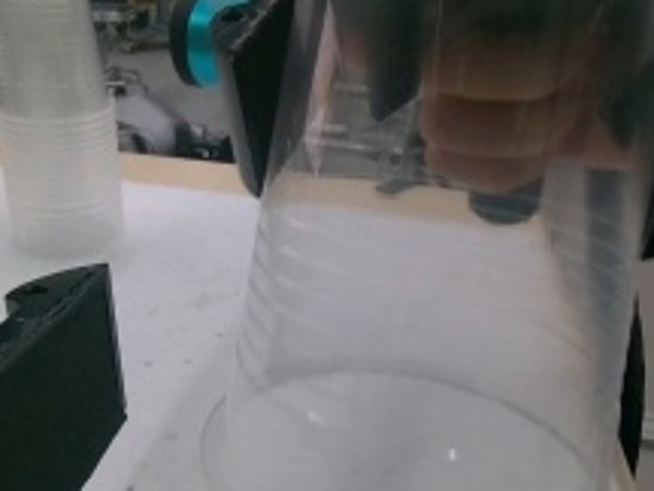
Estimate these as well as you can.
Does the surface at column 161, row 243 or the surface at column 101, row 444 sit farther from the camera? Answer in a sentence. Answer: The surface at column 161, row 243 is more distant.
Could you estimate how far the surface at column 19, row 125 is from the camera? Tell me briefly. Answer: 15.4 in, roughly.
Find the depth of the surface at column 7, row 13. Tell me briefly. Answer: Estimated at 14.4 in.
